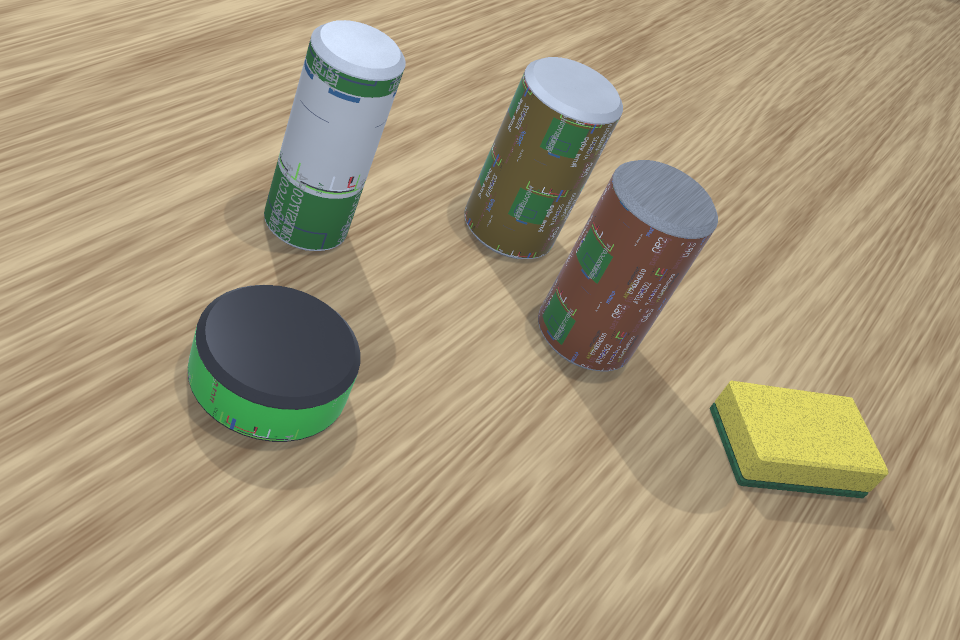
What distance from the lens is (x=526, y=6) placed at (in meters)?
0.979

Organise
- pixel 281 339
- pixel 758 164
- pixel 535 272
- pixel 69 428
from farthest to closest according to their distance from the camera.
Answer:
1. pixel 758 164
2. pixel 535 272
3. pixel 281 339
4. pixel 69 428

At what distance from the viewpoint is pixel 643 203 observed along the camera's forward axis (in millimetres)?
577

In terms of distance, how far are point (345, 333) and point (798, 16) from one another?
2.832 ft

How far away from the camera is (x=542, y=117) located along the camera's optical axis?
24.82 inches

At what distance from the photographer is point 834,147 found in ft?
3.268

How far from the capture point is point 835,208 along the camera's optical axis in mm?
912

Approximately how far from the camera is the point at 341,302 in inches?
24.36

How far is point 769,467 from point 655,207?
0.170 m

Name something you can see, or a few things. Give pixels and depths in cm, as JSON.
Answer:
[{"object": "can", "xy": [626, 264], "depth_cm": 59.2}]

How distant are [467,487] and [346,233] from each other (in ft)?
0.611

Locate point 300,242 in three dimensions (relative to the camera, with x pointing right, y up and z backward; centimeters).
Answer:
(-10.8, 4.7, -63.0)

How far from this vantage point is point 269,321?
540 millimetres

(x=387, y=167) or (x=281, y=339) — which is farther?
(x=387, y=167)

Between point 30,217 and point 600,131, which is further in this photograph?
point 600,131

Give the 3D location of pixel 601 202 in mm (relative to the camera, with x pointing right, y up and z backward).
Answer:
(70, 67, -600)

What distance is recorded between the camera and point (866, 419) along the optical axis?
71.6cm

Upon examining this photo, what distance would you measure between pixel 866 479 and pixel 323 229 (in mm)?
364
